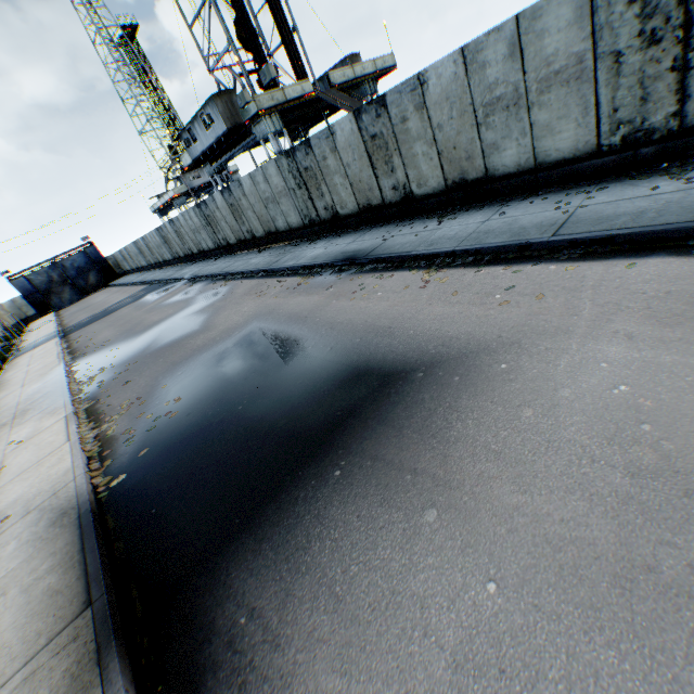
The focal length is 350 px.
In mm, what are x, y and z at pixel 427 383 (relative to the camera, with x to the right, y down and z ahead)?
(1028, 462, 4414)

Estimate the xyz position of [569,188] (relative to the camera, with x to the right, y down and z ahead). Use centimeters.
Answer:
(489, -348, 761)

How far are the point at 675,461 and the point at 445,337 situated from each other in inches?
114

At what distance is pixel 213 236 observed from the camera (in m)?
23.0

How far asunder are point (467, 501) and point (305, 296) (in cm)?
736

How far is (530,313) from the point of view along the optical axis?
15.7ft

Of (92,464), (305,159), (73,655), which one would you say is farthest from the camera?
(305,159)

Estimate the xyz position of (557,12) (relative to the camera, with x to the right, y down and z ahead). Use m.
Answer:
(3.89, -6.18, 6.41)

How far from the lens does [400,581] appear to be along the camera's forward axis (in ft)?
8.61

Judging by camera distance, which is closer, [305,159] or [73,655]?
[73,655]

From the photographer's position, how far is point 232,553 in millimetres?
3438

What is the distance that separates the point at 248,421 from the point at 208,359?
3597mm

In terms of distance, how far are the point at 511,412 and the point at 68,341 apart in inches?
965

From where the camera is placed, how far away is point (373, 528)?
121 inches

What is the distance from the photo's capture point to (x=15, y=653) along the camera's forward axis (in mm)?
3221

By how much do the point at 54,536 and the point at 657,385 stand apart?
7.06 metres

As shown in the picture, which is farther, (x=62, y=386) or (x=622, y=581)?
(x=62, y=386)

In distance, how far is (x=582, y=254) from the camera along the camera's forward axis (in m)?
5.54

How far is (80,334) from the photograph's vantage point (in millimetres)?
20531

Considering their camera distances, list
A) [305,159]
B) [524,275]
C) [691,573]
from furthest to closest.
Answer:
[305,159]
[524,275]
[691,573]

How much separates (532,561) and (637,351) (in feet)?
8.10

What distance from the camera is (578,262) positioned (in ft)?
17.6
